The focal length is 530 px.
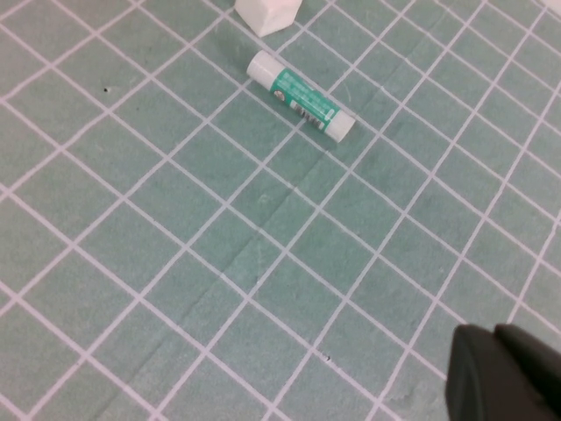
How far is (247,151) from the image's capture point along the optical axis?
36.3 centimetres

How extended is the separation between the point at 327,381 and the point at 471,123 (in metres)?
0.245

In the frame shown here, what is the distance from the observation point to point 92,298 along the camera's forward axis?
0.298m

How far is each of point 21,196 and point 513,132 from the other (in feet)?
1.216

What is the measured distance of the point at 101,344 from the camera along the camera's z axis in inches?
11.40

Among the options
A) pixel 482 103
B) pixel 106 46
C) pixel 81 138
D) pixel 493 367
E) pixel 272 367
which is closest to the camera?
pixel 493 367

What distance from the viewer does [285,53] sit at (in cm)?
40.8

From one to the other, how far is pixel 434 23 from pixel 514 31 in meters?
0.085

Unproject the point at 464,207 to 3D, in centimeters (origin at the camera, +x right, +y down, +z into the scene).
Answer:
(14.0, -0.8, 39.4)

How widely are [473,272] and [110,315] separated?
0.798 ft

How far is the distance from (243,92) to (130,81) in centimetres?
7.8

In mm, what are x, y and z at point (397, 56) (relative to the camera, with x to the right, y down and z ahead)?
(101, -133, 439)

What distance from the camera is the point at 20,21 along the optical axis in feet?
1.173

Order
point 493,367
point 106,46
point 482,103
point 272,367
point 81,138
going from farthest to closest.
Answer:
1. point 482,103
2. point 106,46
3. point 81,138
4. point 272,367
5. point 493,367

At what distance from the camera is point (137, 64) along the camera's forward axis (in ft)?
1.208

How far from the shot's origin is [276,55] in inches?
15.93

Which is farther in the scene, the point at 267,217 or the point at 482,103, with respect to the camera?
the point at 482,103

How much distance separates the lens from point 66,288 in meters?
0.296

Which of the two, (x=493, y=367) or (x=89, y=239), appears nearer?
(x=493, y=367)

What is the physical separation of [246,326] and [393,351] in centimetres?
9.5

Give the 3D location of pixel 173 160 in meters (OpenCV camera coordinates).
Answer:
(-0.065, -0.038, 0.346)

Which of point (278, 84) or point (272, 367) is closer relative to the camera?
point (272, 367)

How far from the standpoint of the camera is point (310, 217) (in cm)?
35.5
